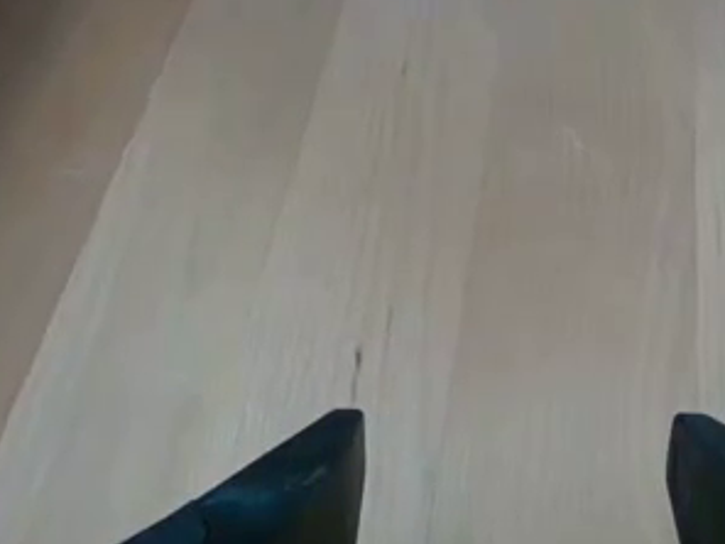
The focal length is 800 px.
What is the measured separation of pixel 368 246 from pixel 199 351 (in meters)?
0.043

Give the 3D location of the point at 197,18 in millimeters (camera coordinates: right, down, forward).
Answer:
(-46, -71, 233)

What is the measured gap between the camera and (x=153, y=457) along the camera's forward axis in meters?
0.162

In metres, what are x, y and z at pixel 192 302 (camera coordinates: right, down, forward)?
(-0.037, 0.007, 0.181)

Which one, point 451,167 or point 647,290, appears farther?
point 451,167

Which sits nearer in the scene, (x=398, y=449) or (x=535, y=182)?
(x=398, y=449)

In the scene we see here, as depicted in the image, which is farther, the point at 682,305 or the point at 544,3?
the point at 544,3

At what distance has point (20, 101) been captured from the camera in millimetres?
231

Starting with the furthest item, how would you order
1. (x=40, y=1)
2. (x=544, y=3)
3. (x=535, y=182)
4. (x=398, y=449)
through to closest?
(x=40, y=1)
(x=544, y=3)
(x=535, y=182)
(x=398, y=449)

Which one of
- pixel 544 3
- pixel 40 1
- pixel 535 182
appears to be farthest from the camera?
pixel 40 1

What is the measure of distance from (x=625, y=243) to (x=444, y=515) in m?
0.067

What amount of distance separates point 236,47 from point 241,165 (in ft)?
0.139

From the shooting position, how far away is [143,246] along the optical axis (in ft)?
0.633

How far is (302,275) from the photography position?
177 mm

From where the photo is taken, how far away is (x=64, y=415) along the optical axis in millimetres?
173

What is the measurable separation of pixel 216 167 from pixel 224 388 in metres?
0.060

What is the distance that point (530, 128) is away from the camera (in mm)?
184

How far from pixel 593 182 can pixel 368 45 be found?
0.243ft

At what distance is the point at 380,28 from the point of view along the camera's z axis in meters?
0.213

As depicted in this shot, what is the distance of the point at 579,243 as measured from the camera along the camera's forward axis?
164 millimetres

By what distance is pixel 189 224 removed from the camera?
0.193m

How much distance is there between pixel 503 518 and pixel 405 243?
0.210ft

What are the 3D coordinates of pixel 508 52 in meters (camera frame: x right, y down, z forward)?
(0.037, -0.055, 0.198)
